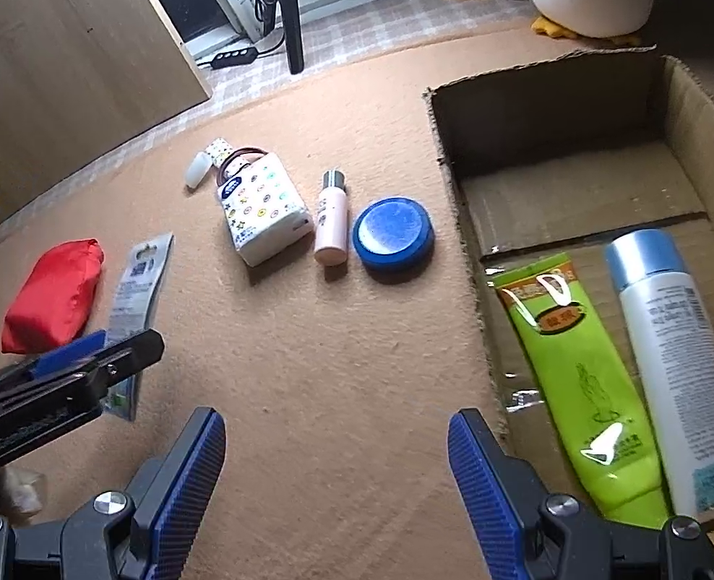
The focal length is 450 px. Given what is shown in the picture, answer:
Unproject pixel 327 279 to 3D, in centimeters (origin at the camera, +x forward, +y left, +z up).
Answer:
(28.9, 1.9, 0.7)

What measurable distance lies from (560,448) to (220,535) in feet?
0.639

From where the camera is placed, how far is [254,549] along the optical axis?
0.217 meters

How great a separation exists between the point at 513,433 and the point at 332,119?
0.955ft

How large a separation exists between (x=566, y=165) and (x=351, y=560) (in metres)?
0.267

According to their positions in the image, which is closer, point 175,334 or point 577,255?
point 577,255

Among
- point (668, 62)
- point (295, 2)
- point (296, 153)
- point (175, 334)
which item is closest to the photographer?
point (668, 62)

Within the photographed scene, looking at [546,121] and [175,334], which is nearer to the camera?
[546,121]

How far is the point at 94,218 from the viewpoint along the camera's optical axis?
439 mm

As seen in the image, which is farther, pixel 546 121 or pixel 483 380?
pixel 546 121

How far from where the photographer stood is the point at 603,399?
18.0 centimetres

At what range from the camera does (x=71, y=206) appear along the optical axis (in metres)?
0.478

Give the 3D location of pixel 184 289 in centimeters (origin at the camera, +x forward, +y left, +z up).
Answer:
(33.0, 13.4, 0.1)

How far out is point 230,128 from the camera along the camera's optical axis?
417 mm

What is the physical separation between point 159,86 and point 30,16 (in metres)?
0.202

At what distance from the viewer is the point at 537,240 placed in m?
0.245

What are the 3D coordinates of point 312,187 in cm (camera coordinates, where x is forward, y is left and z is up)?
(33.4, 3.3, 7.8)

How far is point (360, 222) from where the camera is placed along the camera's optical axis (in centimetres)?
28.5

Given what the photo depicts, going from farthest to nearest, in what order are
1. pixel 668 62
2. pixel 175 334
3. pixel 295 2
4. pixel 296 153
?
1. pixel 295 2
2. pixel 296 153
3. pixel 175 334
4. pixel 668 62

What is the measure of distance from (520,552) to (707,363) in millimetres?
156

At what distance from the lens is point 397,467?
0.715 ft

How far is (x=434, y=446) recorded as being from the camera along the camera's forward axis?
8.55 inches

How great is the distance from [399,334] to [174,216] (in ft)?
0.805
